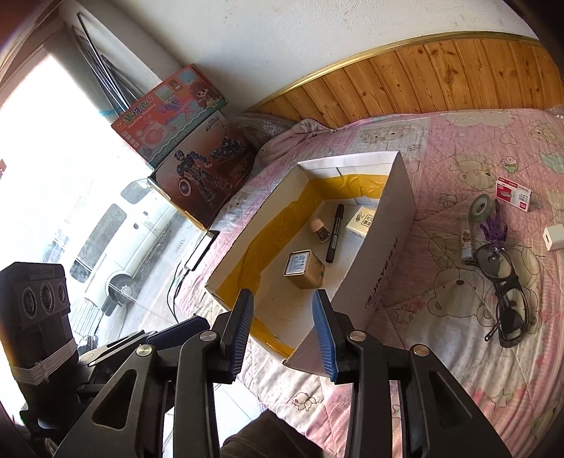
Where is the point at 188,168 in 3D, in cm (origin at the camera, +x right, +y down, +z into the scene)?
(-37.1, -28.2, 77.5)

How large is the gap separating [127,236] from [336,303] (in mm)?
4801

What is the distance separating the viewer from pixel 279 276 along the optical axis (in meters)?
0.433

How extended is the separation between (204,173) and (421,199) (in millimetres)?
780

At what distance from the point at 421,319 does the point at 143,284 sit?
14.738 ft

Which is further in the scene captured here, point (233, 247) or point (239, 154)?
point (239, 154)

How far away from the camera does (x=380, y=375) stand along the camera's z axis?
0.056 meters

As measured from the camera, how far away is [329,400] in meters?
0.217

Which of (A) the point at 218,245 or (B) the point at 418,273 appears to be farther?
(A) the point at 218,245

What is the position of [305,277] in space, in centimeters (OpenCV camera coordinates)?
(3.7, 6.1, 33.9)

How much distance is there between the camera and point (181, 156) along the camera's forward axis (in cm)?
75.0

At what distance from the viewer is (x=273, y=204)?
40.6 cm

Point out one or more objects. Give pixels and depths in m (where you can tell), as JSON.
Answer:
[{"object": "gold tin", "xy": [304, 270], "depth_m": 0.334}, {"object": "black marker", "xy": [334, 233], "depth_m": 0.395}, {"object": "tape roll", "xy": [481, 208]}, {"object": "purple clip", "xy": [495, 227]}, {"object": "red-white card box", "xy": [513, 193]}, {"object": "small tube", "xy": [467, 241], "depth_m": 0.222}]

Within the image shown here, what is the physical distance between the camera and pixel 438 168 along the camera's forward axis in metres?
0.337

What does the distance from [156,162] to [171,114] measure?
221mm

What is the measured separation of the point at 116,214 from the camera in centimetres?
351.3

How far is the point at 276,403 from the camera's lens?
25.4cm

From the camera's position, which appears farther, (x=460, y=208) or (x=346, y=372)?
(x=460, y=208)
